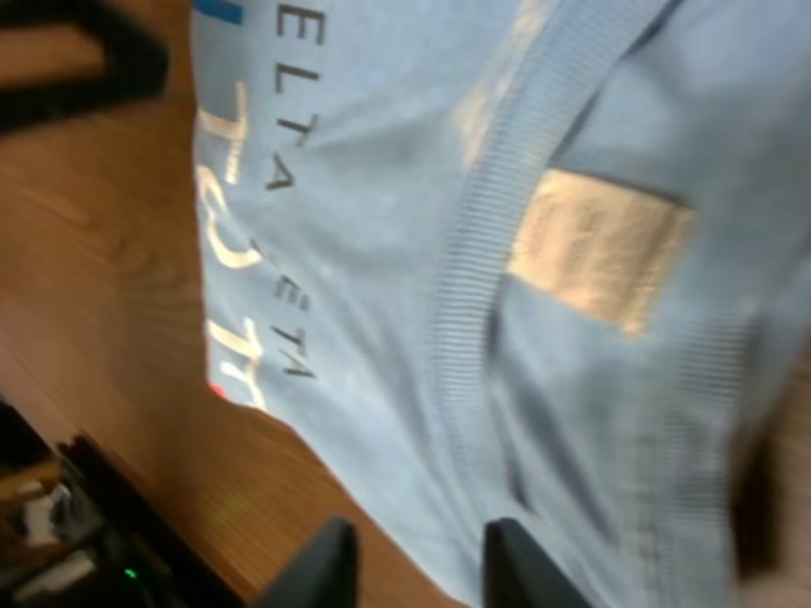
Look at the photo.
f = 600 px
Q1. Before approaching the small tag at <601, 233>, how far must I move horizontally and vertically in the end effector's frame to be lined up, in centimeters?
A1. right 3.9 / up 3.7

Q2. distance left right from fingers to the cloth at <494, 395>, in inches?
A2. right 0.8

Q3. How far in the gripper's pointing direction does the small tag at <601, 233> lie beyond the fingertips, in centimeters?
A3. 5.3

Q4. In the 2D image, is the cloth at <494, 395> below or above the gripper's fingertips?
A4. above

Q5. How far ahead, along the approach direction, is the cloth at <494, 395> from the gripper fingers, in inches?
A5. 2.5

